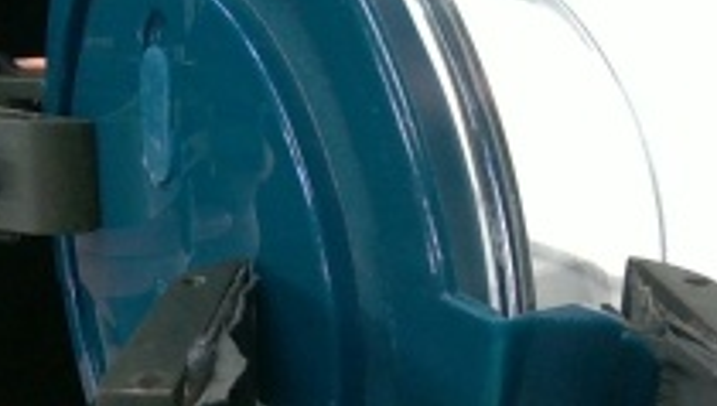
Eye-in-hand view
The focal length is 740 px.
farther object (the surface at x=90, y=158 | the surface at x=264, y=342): The surface at x=90, y=158
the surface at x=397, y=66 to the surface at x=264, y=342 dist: 4.2 cm
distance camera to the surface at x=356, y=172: 8.1 cm
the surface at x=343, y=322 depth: 8.3 cm
